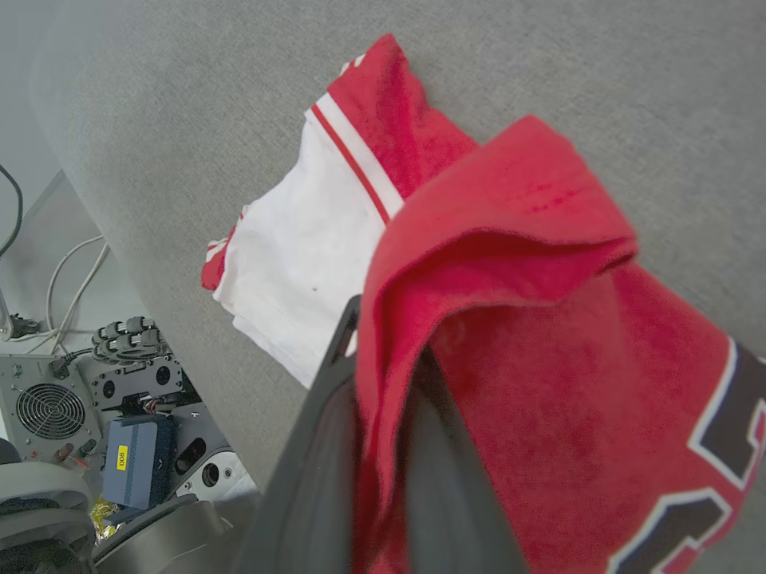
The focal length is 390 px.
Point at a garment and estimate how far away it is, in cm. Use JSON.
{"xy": [284, 272], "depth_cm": 21.1}
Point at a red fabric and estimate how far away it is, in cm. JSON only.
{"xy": [582, 357], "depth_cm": 14.8}
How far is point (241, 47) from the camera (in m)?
0.281
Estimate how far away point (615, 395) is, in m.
0.147
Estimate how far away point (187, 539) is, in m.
0.363
